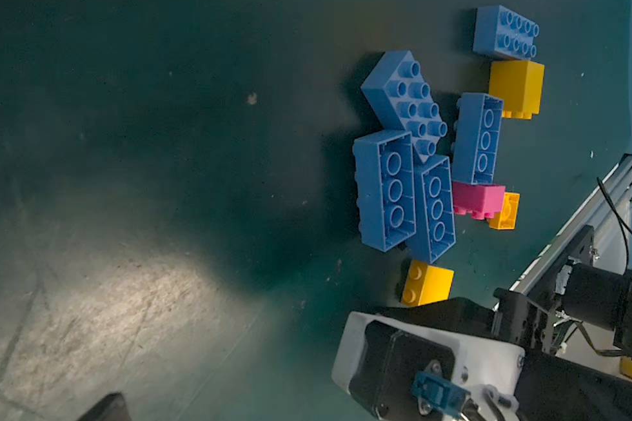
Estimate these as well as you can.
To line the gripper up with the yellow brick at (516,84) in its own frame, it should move 14.2 centimetres right and 2.6 centimetres down.
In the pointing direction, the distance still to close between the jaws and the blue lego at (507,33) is 27.8 centimetres.
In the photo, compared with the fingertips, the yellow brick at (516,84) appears higher.
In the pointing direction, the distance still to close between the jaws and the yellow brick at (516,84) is 27.6 centimetres.
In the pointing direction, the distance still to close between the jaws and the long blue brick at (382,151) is 17.1 centimetres.
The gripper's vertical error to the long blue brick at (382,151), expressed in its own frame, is 3.0 centimetres down.
